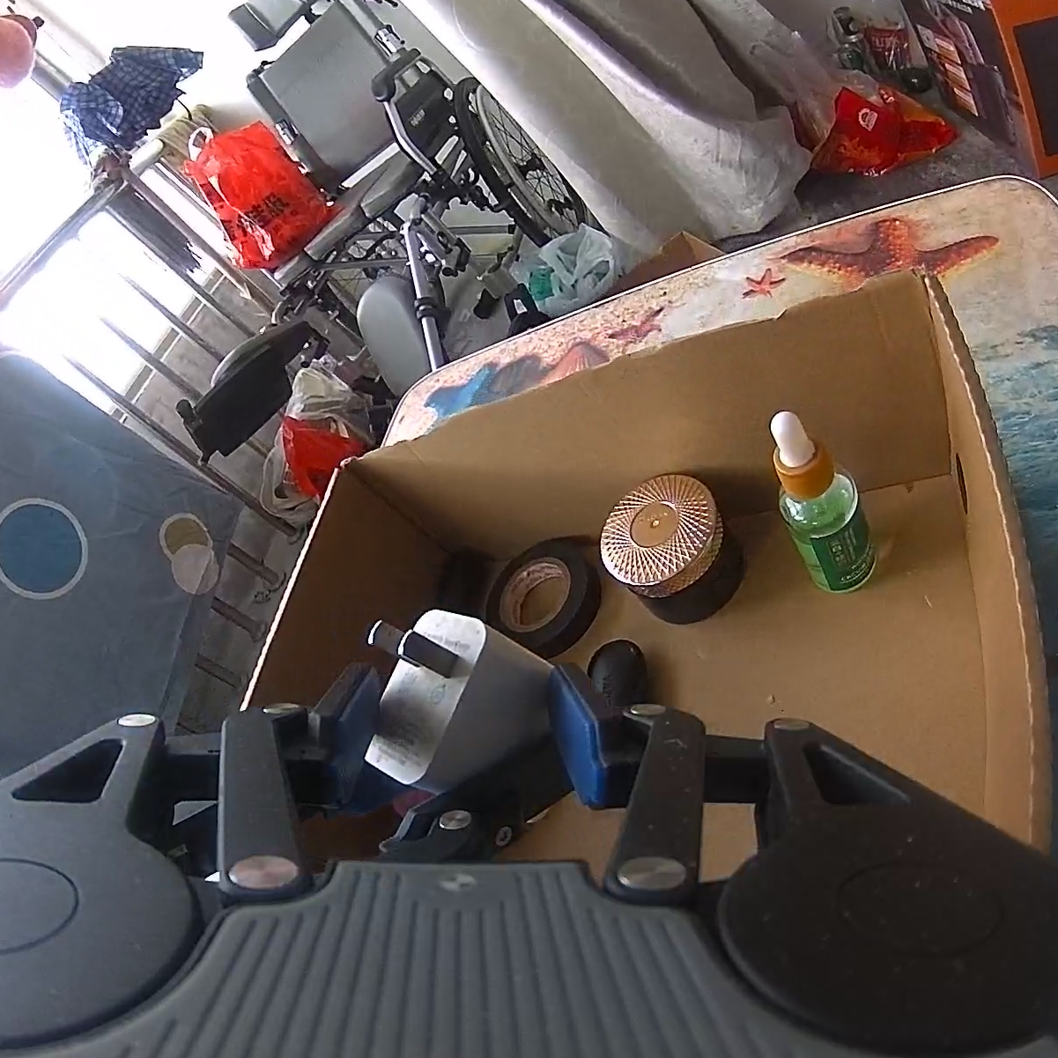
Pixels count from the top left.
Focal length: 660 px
In a frame centered on the black tape roll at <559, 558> with image x pointing right, is the x coordinate of the green dropper bottle at <818, 502> negative or positive? -> Positive.
Suppose a lens blur is added that grows stronger with distance from the camera. Which of the green dropper bottle at <818, 502> or the black tape roll would be more blurred? -> The black tape roll.
Suppose you trimmed away the right half of the picture. Would most of the green dropper bottle at <818, 502> remain? -> No.
Would it be accurate to say the black tape roll is farther from the camera than the green dropper bottle at <818, 502>? -> Yes.
